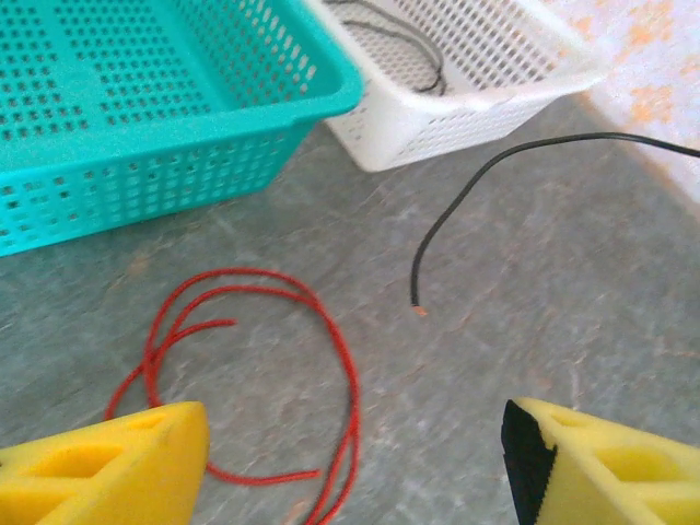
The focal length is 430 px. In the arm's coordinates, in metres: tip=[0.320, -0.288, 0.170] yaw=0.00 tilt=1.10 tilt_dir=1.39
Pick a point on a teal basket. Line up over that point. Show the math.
Teal basket: at (147, 108)
Where the gripper would land: (251, 503)
Gap right in the picture ≈ -0.115 m
Gap up in the picture ≈ 0.260 m
Picture right, in the arm's axes = (cos(yaw), sin(yaw)) = (cos(0.00), sin(0.00)) = (1.000, 0.000)
Picture up, in the arm's axes = (-sin(yaw), cos(yaw)) = (0.000, 1.000)
Move = gap right × picture right + gap up × picture up = -0.115 × (1.000, 0.000) + 0.260 × (0.000, 1.000) = (-0.115, 0.260) m
Goal = tip + move = (0.320, -0.288) + (-0.115, 0.260) = (0.205, -0.028) m
Length of the move = √((-0.115)² + 0.260²) = 0.284 m
Lined up before moving (within 0.02 m)? 0.284 ≥ 0.02, so no
